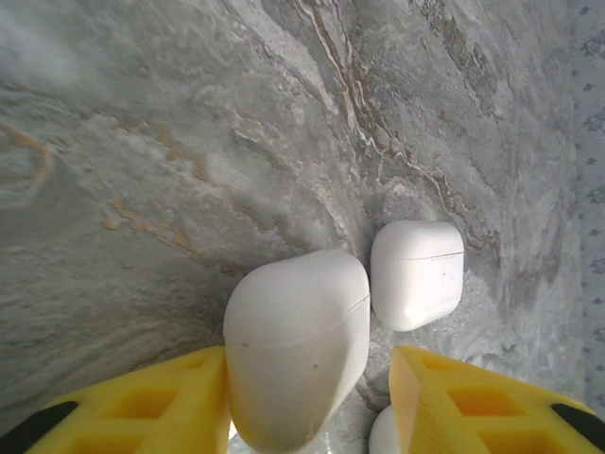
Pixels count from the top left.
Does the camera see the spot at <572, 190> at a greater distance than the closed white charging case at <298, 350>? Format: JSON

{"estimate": true}

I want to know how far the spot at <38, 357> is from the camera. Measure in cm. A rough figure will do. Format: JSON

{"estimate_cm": 7}

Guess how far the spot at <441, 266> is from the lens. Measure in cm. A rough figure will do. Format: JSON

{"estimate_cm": 15}

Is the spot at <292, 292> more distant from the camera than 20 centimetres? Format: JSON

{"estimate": false}

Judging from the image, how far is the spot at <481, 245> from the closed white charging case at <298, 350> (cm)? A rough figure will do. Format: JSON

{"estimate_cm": 21}

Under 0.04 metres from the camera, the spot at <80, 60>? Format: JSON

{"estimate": false}

